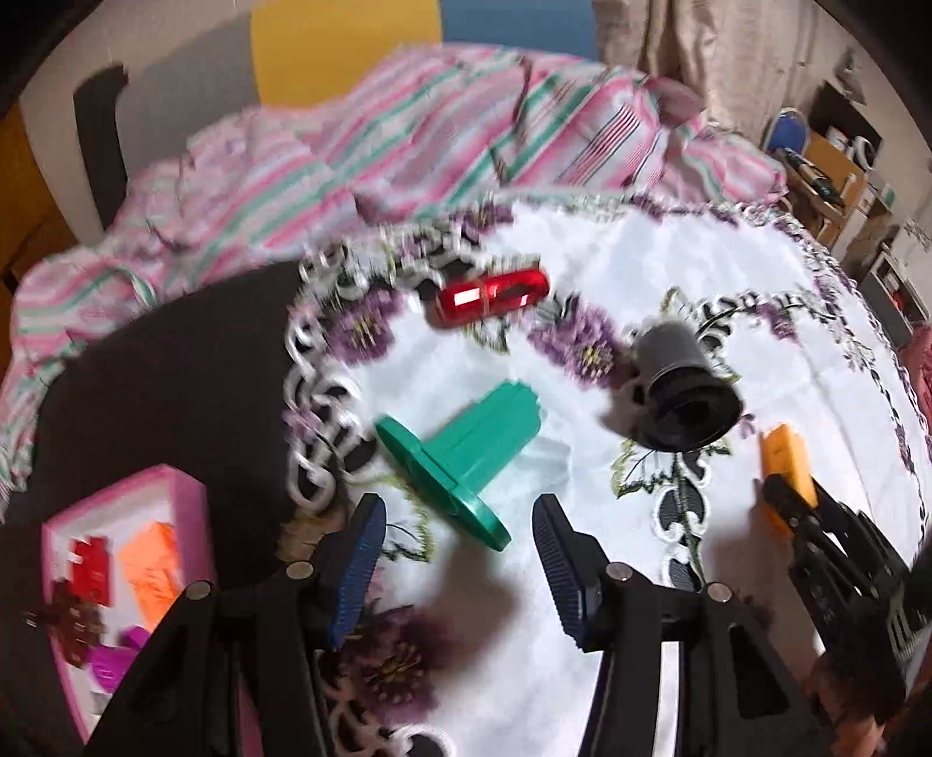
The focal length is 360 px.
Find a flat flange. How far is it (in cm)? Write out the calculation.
Location: (461, 460)
Edges: (457, 414), (496, 551)
Size in pixels = √((496 - 457)² + (551 - 414)²) = 142 px
Real size ≈ 5.8 cm
Distance = focal length × real size / size in pixels = 360 × 5.8 / 142 = 14.7 cm
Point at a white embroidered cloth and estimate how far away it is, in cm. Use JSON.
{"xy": [524, 621], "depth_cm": 13.4}
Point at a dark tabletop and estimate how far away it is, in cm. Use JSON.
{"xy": [175, 379], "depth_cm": 20.9}
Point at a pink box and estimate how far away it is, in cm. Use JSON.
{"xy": [187, 495], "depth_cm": 14.3}
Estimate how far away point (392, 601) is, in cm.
13.8
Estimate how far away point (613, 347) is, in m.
0.21
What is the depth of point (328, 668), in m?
0.12
